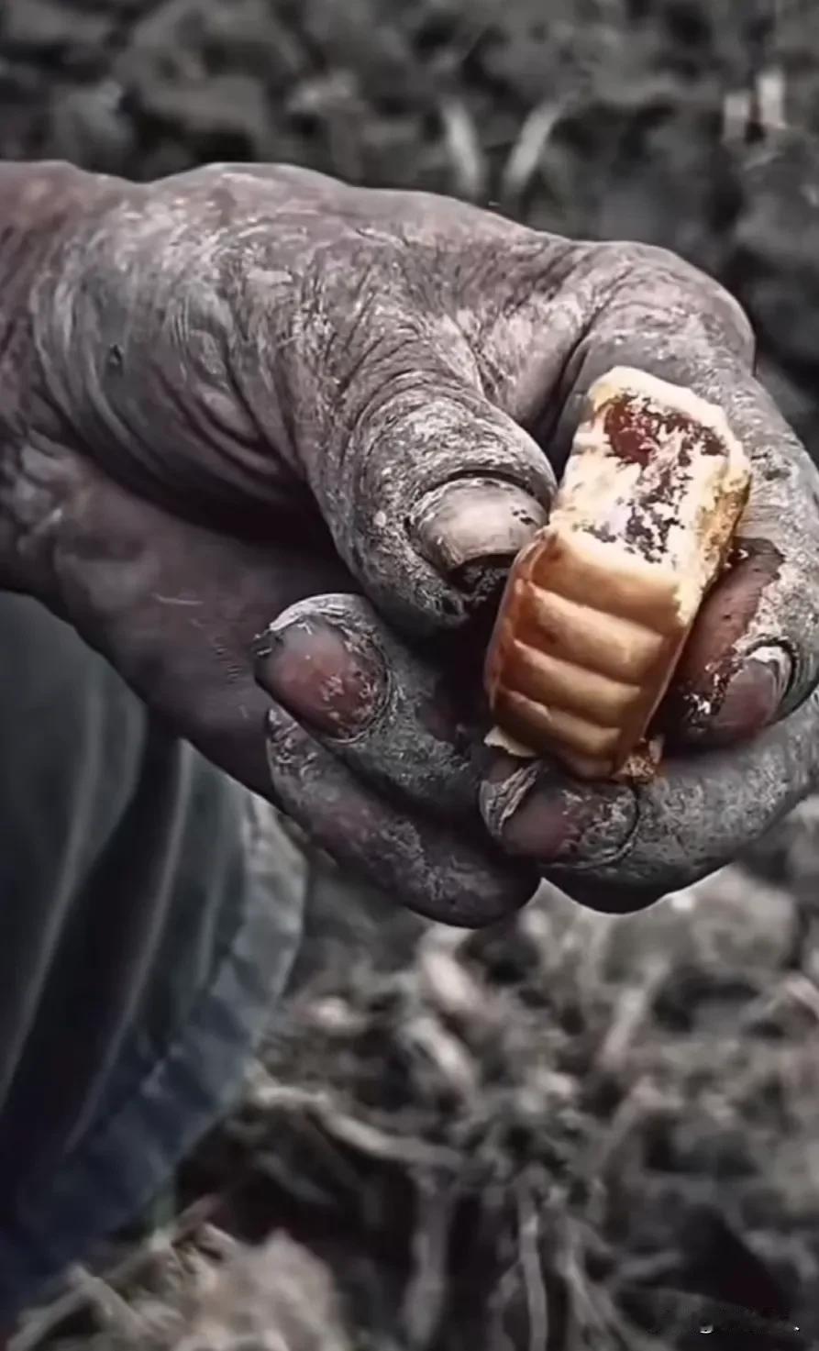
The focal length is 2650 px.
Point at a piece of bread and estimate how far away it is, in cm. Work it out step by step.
Location: (615, 579)
Opposite edges: (554, 753), (680, 388)
Span in the image = sqrt((680 - 554)**2 + (753 - 388)**2) = 386 px
Physical span ~ 5.0 cm
Distance from the camera = focal length * physical span / span in the image = 2650 * 5.0 / 386 = 34.3 cm
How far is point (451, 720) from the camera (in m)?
0.370
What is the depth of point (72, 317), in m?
0.462
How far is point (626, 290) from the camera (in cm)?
42.7
